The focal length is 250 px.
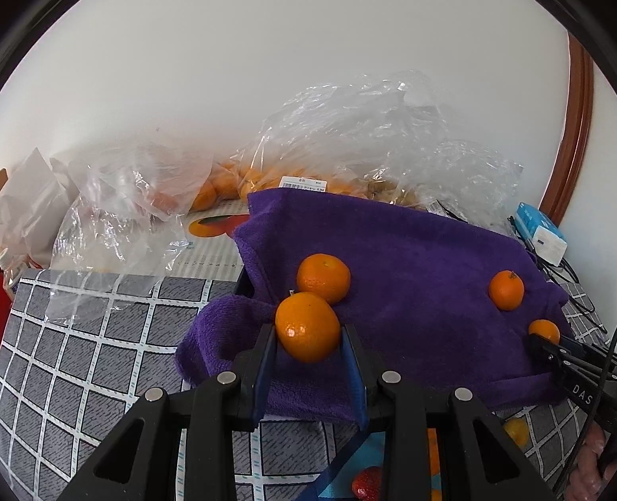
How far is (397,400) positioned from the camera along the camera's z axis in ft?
0.202

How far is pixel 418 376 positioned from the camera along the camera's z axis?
5.32 inches

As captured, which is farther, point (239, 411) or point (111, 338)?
point (111, 338)

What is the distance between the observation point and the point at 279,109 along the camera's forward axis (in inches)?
11.02

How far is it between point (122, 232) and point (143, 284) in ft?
0.218

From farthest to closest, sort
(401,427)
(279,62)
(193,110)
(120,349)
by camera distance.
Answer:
(193,110), (279,62), (120,349), (401,427)

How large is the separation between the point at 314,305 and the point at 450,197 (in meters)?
0.272

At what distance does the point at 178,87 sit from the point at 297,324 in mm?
383

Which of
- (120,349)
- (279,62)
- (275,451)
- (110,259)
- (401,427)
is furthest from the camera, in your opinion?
(279,62)

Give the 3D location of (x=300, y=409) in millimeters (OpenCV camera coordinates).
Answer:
(-4, 82, 107)

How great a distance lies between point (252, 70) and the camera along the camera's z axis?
0.276 metres

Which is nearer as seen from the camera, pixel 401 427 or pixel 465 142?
pixel 401 427

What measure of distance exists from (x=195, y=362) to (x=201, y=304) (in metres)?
0.055

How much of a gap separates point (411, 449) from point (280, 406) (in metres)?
0.083

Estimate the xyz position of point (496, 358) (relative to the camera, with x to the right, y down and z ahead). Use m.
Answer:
(0.159, 0.086, 0.144)

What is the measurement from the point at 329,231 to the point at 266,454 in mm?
203

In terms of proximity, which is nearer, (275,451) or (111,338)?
(275,451)

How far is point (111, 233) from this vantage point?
0.594ft

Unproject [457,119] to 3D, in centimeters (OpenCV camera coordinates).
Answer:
(25.2, -23.0, 31.9)

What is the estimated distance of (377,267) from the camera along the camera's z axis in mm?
220

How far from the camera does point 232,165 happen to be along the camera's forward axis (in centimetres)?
30.5

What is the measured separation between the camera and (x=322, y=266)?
6.72 inches

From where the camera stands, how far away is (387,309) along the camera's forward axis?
180mm
